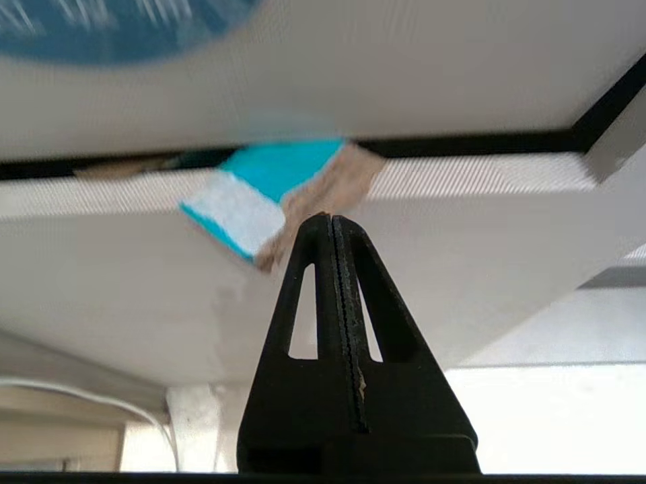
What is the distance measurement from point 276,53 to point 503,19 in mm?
57

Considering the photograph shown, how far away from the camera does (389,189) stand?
0.498ft

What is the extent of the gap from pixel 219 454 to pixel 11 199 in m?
0.541

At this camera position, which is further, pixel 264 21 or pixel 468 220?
pixel 468 220

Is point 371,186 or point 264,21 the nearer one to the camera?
point 264,21

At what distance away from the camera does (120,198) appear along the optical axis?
0.501 ft

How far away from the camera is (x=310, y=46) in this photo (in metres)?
0.112

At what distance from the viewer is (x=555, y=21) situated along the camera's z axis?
114mm

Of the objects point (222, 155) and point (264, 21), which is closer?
point (264, 21)

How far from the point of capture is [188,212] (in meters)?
0.155

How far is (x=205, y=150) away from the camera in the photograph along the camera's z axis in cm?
15.1

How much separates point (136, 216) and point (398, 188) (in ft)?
0.309

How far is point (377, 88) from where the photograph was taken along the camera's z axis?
127mm

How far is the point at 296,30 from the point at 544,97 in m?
0.079

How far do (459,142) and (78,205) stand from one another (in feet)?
0.448

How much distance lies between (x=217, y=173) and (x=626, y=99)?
0.431 ft

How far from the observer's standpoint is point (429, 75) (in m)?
0.123

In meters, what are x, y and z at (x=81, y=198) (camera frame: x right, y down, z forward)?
(-0.088, -0.016, 0.153)

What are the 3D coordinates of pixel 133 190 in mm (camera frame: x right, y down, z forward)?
(-68, -19, 153)

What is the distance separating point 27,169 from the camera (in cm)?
15.7

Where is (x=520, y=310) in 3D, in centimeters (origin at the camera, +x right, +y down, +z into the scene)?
(13.3, 4.7, 30.5)
